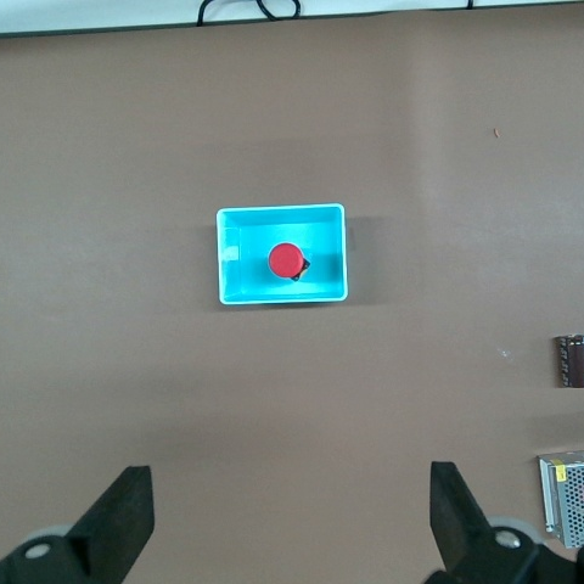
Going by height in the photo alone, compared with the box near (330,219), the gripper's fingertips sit lower.
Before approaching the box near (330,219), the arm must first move 1.7cm to the right and 12.0cm up.
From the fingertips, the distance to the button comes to 36.8cm.
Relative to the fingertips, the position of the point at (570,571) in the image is lower.
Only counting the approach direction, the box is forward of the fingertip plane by 42.4cm.
